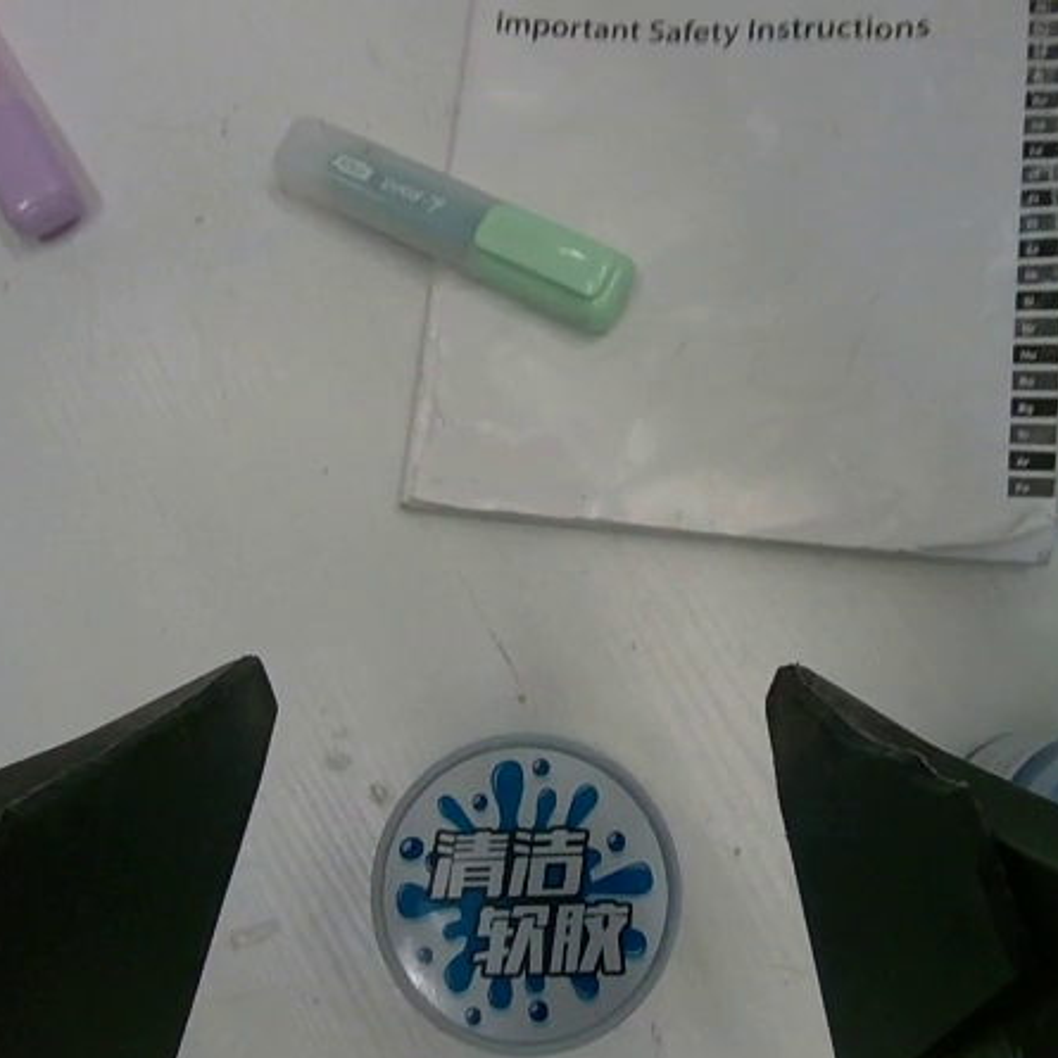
Based on this photo, what's the distance between the blue splash lid at 526,861 and the white instruction booklet at 828,179? (in m) Leave out the unit.
0.215

Would you mind estimating how wide the blue splash lid at 526,861 is? (in m) Leave out the unit.
0.062

What's the actual width across the green highlighter? (in m) Leave out the unit.
0.022

Can you see whether the green highlighter or the blue splash lid at 526,861 is farther from the camera?
green highlighter

